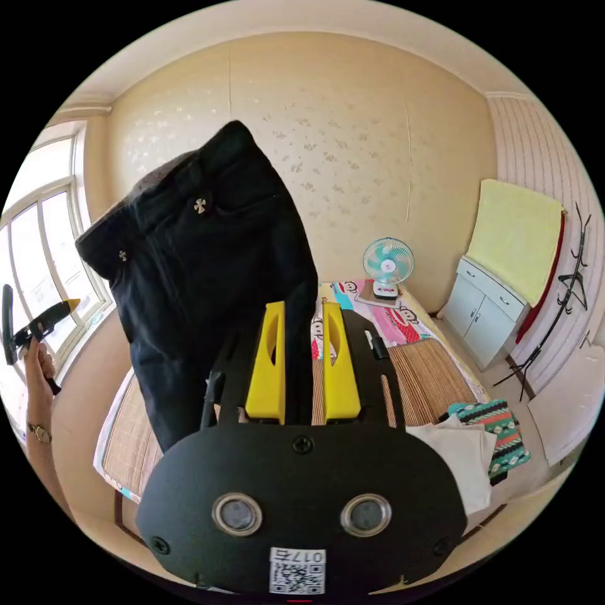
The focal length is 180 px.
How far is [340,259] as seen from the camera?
4.940 feet

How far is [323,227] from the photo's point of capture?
135.5 cm

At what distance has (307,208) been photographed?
4.154 feet

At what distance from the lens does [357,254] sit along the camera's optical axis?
149.4cm

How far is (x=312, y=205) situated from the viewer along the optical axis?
125.5 centimetres

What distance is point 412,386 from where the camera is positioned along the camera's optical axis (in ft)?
2.503

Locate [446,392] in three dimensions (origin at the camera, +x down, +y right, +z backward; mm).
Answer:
(439, 763, -689)

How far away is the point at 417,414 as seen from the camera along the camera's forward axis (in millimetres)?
645

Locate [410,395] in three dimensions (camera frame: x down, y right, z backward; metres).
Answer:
(0.432, 0.543, -0.729)

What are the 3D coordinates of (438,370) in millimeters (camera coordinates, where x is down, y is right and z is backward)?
(347, 779, -796)

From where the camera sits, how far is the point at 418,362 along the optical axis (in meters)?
0.865

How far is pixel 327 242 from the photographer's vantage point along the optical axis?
1418mm
